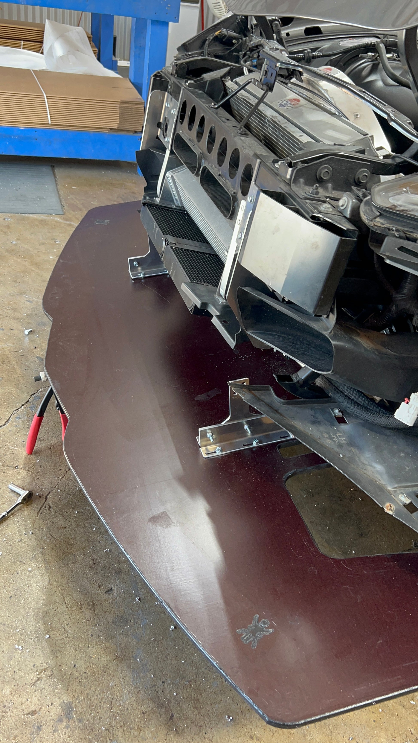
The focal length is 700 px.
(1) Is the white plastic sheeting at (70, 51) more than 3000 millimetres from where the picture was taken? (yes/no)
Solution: Yes.
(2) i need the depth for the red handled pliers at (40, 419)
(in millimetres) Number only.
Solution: 1674
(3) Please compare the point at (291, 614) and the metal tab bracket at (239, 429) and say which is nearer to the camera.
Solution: point at (291, 614)
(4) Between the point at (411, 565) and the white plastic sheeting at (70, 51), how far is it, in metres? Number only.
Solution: 3.215
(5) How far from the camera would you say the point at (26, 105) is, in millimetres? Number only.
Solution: 2968
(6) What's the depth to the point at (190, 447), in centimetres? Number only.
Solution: 143.2
